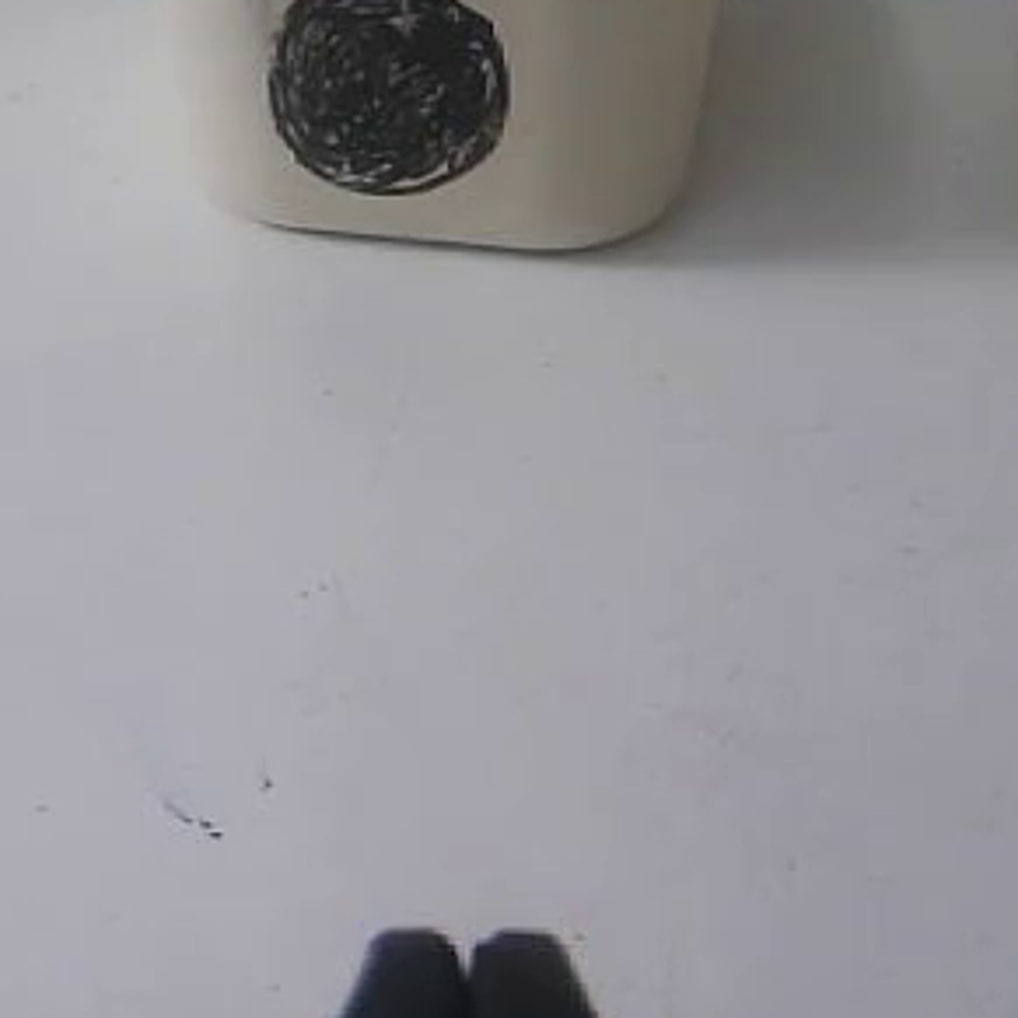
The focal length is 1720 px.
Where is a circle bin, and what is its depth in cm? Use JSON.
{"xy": [442, 36], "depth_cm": 45.2}
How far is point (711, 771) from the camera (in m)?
0.342
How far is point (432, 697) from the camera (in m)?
0.357
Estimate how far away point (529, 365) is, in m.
0.462
